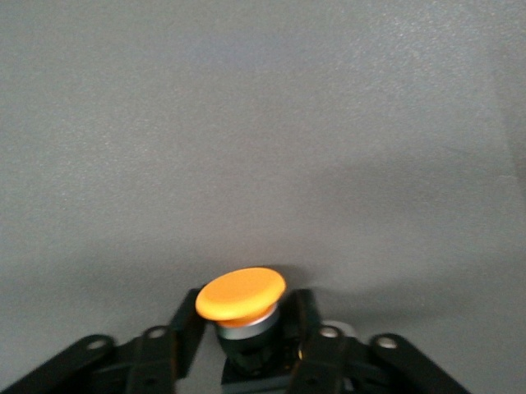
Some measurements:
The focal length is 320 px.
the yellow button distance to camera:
13.4 centimetres
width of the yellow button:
3.8 centimetres
